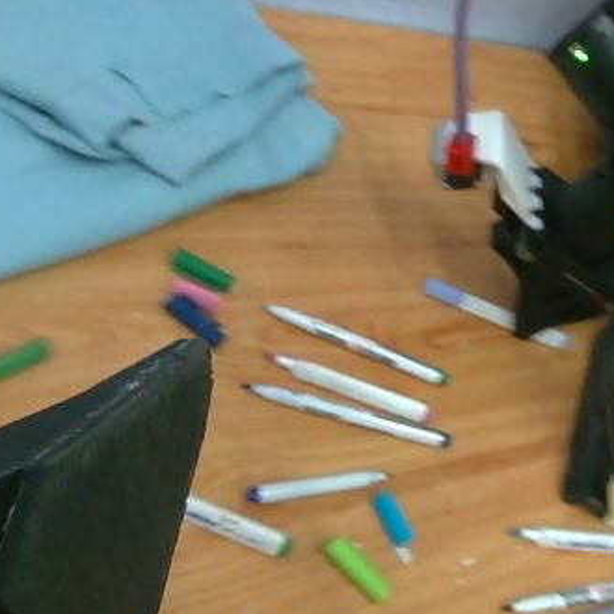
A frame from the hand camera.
To grasp the green marker near (186, 263), the jaws have to slide left.
To grasp the cloth near (54, 101), the jaws have to slide left.
To grasp the green pen cap near (341, 551), the jaws have to slide left.
Moving straight along its axis, the tool tip reaches the level of the green pen cap near (341, 551) after 52 millimeters.
